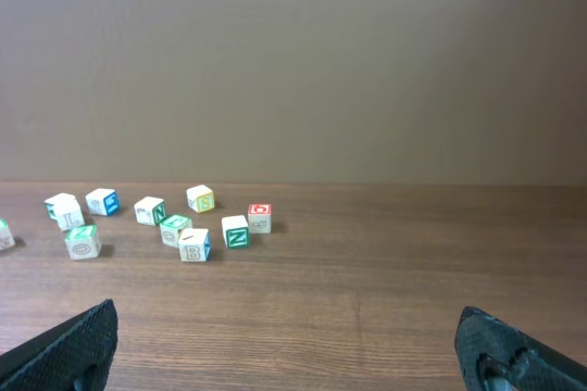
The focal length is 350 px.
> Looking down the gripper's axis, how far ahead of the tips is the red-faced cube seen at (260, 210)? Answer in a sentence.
Looking down the gripper's axis, the fingertips are behind the red-faced cube seen at (260, 210) by 35.7 cm.
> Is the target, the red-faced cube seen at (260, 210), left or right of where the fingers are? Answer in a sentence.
Compared with the jaws, the red-faced cube seen at (260, 210) is off to the left.
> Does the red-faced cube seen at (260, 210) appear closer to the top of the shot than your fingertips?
Yes.
